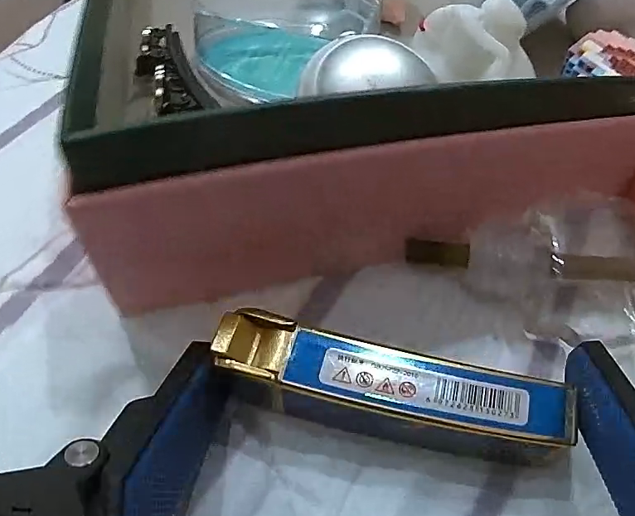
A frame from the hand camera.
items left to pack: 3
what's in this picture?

a gripper is around a narrow blue and gold box, with a bigger pink and dark green box of odds and ends behind it.

From where the camera is, is point (356,421) the more distant one compared to the gold stick at (560,263)? (Y/N)

N

Depth check: is point (582,84) in front of point (280,290) from the camera's point of view? (Y/N)

Y

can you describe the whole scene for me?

a gripper with black and blue jaws is positioned around a slim blue and gold box that has a barcode sticker on it. behind it is a pink box with a dark green rim, holding a white figurine, a silver dome-shaped thing and a clear container with something teal in it. some clear plastic wrapping lies off to the right.

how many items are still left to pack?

3 items

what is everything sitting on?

it's all on a white cloth with purplish-grey stripes.

Distance of the barcode label at (395,396) from the lens?

10.2 centimeters

